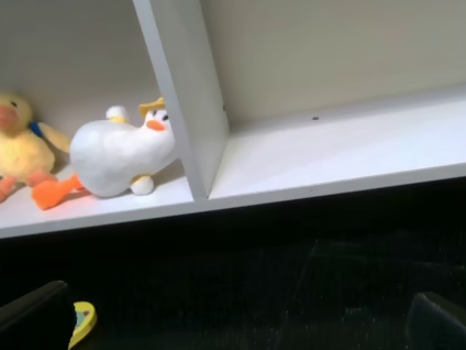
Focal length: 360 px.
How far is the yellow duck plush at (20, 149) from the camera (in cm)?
43.9
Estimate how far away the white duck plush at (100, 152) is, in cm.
35.5
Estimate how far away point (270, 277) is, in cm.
34.2
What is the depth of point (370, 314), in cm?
28.5
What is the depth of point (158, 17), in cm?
26.1
